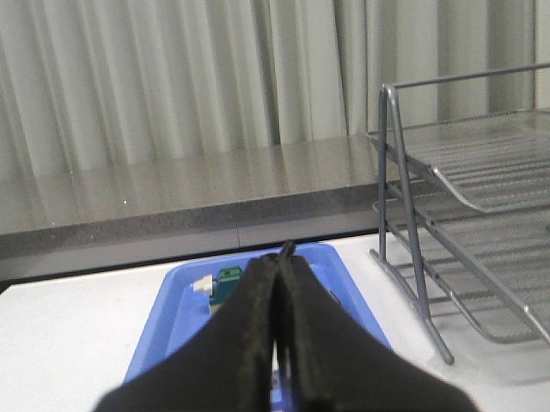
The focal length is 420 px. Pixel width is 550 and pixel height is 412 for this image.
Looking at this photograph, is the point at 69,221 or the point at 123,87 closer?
the point at 69,221

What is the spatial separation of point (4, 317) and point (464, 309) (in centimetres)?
64.5

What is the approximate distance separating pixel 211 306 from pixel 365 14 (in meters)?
1.041

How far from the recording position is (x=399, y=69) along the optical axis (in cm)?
132.9

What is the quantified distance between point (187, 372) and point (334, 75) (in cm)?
130.6

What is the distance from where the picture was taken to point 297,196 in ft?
2.441

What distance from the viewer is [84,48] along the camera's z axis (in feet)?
4.160

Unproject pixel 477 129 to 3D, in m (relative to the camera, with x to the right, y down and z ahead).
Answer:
(0.324, -0.093, 0.682)

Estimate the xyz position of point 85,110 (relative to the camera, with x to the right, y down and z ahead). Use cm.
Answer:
(-57.7, -23.3, 128.9)

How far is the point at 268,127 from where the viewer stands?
4.448ft

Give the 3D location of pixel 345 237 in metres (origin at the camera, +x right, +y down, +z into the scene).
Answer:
(0.128, 0.093, 0.777)

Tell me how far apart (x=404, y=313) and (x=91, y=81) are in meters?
1.158

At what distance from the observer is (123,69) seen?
50.39 inches

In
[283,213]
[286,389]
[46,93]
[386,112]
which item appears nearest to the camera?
[286,389]

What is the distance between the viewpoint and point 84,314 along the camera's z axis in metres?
0.619

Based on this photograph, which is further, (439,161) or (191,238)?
(191,238)

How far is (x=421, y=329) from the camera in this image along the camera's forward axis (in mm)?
479

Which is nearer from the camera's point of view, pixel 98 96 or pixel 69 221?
pixel 69 221

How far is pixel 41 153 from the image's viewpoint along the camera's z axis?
1.281 m

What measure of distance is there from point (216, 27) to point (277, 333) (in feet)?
4.236

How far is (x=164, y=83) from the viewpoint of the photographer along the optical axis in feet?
4.229

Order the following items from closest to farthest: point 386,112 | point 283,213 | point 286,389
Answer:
point 286,389 → point 386,112 → point 283,213

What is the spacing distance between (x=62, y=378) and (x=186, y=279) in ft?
0.701
